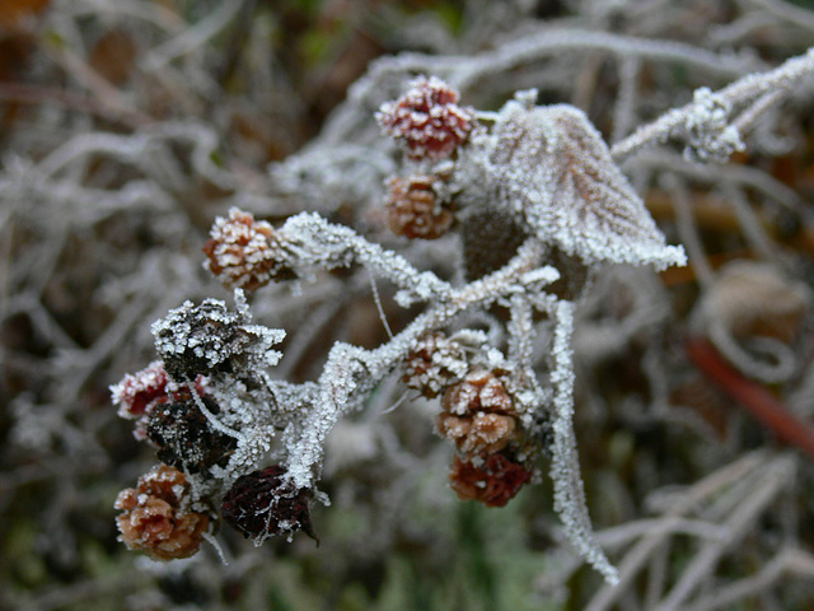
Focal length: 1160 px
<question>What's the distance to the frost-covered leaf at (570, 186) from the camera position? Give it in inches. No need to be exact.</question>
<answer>5 in from the camera.</answer>
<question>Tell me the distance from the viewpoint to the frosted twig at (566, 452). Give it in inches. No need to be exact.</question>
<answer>Close to 5 in.</answer>
